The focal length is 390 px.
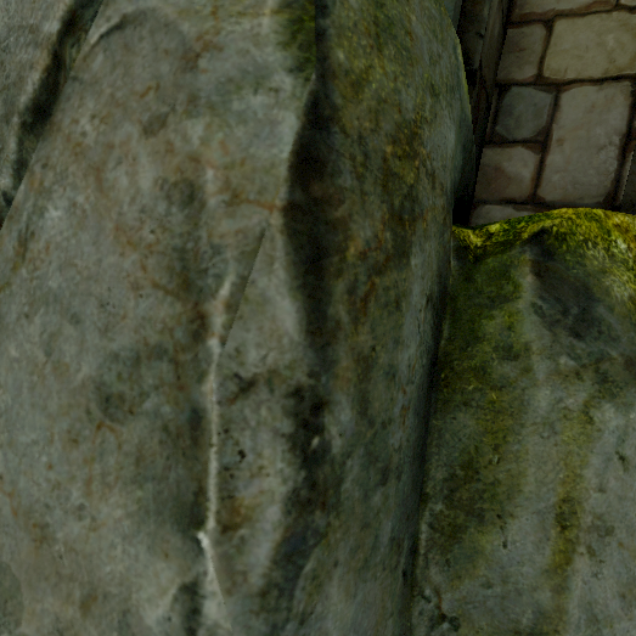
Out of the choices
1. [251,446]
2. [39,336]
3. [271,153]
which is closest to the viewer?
[251,446]

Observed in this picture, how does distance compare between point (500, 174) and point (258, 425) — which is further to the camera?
point (500, 174)

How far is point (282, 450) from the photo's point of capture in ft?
1.85

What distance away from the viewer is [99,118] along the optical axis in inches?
26.9

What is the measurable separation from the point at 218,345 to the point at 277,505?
25 cm

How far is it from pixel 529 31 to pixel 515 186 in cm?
76

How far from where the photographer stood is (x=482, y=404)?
98 centimetres

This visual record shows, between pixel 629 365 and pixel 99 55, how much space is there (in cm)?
129

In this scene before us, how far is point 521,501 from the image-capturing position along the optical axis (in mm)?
899

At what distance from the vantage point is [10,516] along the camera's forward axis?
2.17 ft

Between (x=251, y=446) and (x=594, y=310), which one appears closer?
(x=251, y=446)

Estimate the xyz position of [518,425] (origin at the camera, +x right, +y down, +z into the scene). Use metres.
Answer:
(0.49, 0.26, 0.94)

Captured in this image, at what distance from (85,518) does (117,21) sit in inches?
32.8

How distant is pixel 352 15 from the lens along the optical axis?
0.69 meters

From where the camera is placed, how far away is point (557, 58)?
73.9 inches

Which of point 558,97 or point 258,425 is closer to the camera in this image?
point 258,425

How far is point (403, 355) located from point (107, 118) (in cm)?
69

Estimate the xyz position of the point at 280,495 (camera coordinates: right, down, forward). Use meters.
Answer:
(-0.05, 0.26, 0.56)

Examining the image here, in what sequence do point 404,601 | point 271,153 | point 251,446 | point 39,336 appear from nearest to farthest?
point 251,446
point 271,153
point 39,336
point 404,601

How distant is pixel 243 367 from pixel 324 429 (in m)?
0.16

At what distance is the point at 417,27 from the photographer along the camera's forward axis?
91cm

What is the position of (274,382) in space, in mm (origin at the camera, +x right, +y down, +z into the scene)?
(-65, 96, 571)

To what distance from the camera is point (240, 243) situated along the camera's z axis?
57 cm
